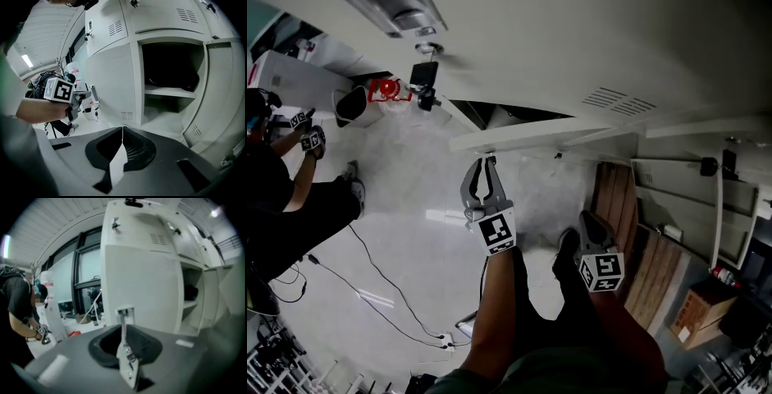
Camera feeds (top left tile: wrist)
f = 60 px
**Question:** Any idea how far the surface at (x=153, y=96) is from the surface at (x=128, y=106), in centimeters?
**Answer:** 42.2 cm

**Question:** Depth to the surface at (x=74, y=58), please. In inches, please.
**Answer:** 65.3 in

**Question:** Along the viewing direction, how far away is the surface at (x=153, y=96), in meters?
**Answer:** 0.589 m

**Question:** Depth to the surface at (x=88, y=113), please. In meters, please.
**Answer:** 1.088 m

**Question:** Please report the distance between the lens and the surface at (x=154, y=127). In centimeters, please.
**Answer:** 29.8 cm

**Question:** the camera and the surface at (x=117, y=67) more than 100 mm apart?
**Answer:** yes

